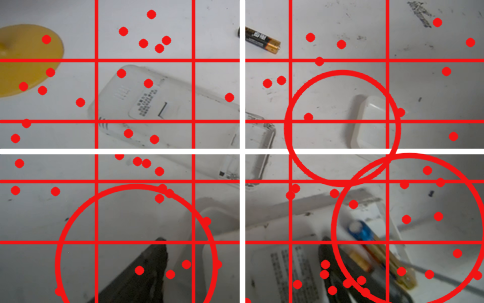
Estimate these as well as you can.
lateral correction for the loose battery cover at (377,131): right
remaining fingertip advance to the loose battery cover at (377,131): 2.9 inches
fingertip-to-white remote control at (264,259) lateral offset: right: 0.5 inches
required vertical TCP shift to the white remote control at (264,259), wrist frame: down: 0.3 inches
